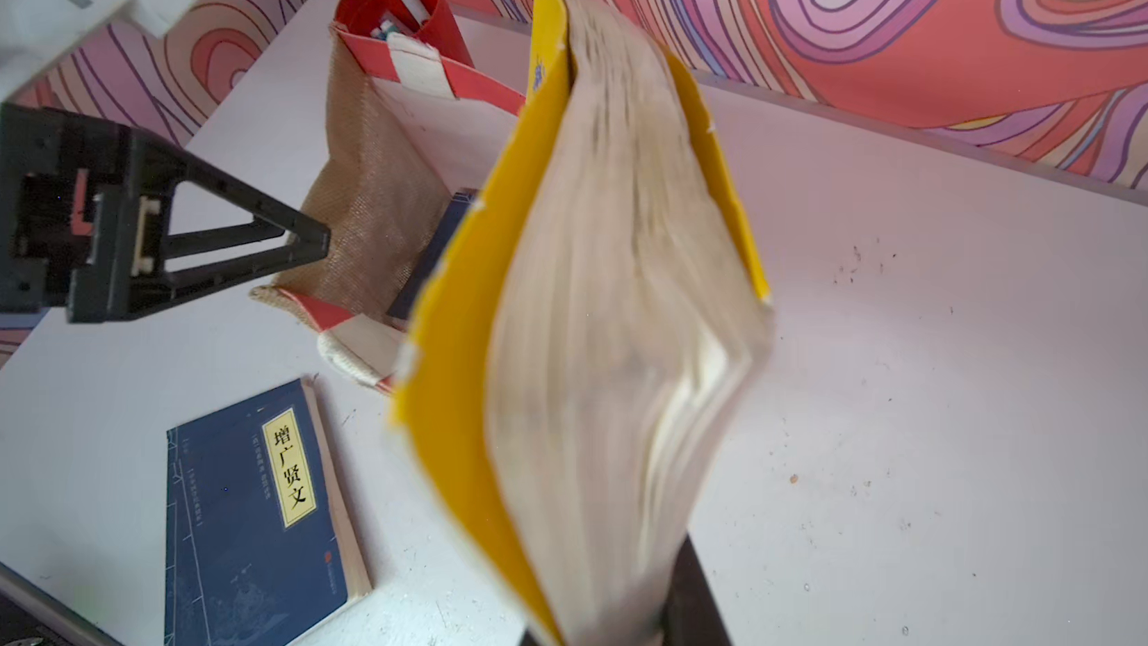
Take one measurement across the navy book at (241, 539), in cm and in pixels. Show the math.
Real size ≈ 16.1 cm
Opposite edges: (166, 562), (344, 509)
Apparent size = sqrt((344 - 166)^2 + (562 - 509)^2) = 186 px
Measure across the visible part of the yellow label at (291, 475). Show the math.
Real size ≈ 9.0 cm
Opposite edges: (277, 416), (301, 518)
Apparent size = sqrt((301 - 277)^2 + (518 - 416)^2) = 105 px
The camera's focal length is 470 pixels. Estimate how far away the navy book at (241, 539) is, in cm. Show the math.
Depth = focal length * real size / apparent size = 470 * 16.1 / 186 = 40.7 cm
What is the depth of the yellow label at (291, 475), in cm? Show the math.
Depth = focal length * real size / apparent size = 470 * 9.0 / 105 = 40.3 cm
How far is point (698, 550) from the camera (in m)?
0.40
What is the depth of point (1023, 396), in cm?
43.8
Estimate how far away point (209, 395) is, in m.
0.47
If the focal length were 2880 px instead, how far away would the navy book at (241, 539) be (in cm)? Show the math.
Depth = focal length * real size / apparent size = 2880 * 16.1 / 186 = 249.3 cm
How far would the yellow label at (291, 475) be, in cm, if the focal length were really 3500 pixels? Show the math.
Depth = focal length * real size / apparent size = 3500 * 9.0 / 105 = 300.0 cm
